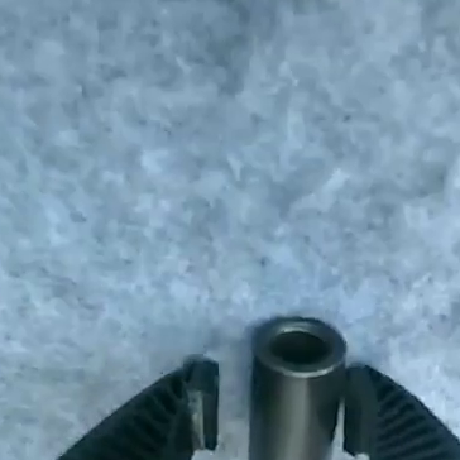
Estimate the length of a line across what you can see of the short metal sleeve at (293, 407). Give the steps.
True size ≈ 1.7 cm
Opposite edges: (252, 406), (338, 409)
Size in pixels = √((338 - 252)² + (409 - 406)²) = 86 px
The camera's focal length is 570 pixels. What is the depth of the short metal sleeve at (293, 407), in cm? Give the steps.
Depth = focal length × true size / size in pixels = 570 × 1.7 / 86 = 11.3 cm
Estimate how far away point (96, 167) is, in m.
0.11
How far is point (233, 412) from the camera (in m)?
0.13
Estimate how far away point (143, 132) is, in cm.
10.3
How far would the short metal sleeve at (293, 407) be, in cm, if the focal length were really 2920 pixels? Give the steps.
Depth = focal length × true size / size in pixels = 2920 × 1.7 / 86 = 57.7 cm
